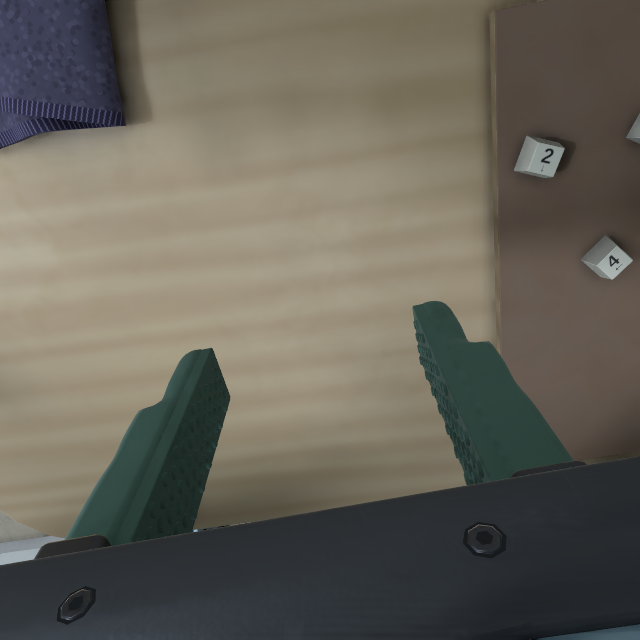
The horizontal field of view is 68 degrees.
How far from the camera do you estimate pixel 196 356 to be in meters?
0.146

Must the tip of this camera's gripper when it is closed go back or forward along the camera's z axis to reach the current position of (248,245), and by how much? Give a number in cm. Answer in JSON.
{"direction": "forward", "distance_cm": 12.1}

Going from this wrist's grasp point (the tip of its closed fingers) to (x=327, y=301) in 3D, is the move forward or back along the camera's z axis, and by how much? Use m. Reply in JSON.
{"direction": "forward", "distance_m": 0.137}

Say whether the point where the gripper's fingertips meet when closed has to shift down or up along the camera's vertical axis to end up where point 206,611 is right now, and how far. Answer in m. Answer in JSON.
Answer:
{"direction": "down", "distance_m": 0.023}

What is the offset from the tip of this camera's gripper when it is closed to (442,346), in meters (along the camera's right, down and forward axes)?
(0.032, -0.004, -0.033)

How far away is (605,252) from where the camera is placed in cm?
25.9

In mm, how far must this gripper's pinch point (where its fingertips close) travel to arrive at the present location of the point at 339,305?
140

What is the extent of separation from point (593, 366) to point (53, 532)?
1.338 feet

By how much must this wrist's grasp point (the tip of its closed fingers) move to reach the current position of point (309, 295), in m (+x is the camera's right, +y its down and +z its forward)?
(-0.005, -0.025, 0.135)

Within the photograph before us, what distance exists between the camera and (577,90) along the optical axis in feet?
0.767

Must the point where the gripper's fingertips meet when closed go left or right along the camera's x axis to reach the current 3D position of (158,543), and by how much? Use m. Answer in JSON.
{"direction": "left", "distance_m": 0.021}

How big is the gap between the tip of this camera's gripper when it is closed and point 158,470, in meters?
0.065

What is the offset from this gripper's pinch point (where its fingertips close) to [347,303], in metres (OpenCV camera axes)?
(0.018, -0.021, 0.137)

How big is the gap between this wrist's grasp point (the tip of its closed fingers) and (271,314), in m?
0.144

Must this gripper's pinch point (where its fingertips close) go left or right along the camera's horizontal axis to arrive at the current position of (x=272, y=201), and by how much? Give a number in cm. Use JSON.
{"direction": "left", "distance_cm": 2.5}

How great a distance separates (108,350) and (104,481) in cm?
22.0

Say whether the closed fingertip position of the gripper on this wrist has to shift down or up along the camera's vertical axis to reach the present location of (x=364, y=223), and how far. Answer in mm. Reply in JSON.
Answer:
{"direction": "up", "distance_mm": 65}

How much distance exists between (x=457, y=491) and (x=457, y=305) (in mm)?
241

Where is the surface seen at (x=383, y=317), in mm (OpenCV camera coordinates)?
(39, -2, 294)

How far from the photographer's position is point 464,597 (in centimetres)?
5.0
